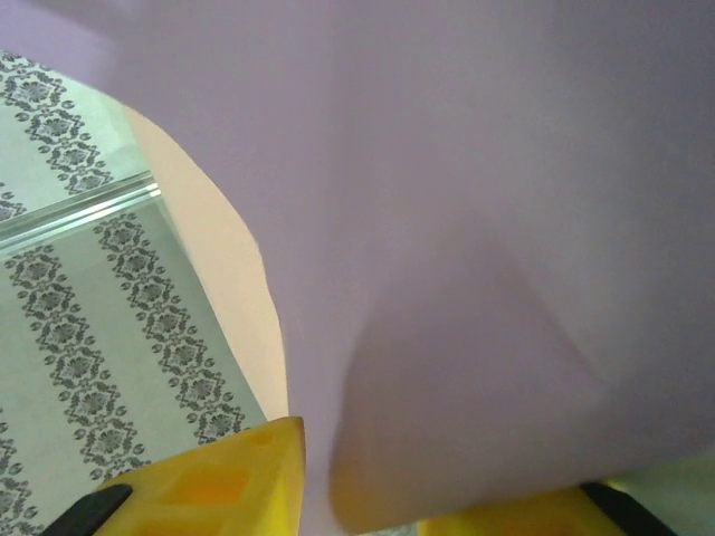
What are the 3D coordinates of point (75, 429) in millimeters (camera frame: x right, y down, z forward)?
(-385, 214, 593)

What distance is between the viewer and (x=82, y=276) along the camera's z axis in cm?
69.0

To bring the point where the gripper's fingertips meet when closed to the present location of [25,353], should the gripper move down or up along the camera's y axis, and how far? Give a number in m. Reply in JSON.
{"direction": "down", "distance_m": 0.081}

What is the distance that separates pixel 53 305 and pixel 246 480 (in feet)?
2.445

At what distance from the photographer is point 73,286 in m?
0.681

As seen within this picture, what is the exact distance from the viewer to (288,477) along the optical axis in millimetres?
74

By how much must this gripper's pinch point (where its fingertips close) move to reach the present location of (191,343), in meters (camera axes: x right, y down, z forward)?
(-0.254, 0.072, 0.575)

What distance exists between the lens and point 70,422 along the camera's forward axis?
596 mm

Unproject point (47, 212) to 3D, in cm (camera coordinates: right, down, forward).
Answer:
(-50.3, -9.8, 70.5)

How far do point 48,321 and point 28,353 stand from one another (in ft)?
0.170

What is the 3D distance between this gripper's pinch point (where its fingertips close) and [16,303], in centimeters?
76.6

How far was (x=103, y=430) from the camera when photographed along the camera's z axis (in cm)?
59.8

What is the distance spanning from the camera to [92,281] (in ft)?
2.257

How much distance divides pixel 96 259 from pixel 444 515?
77.5 centimetres

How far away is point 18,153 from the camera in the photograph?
612 mm

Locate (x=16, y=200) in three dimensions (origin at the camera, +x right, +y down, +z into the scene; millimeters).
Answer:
(-528, -112, 672)

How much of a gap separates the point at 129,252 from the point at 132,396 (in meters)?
0.237

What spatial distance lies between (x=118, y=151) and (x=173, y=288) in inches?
9.28

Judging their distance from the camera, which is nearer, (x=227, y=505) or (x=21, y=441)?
(x=227, y=505)

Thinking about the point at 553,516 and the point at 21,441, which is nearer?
the point at 553,516

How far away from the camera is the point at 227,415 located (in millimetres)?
629

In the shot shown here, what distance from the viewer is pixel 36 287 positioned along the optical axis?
2.206 feet

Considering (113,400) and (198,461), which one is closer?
(198,461)

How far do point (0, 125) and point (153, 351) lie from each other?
360mm

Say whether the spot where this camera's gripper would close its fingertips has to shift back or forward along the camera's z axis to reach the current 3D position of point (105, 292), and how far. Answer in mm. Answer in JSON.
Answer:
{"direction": "forward", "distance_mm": 591}
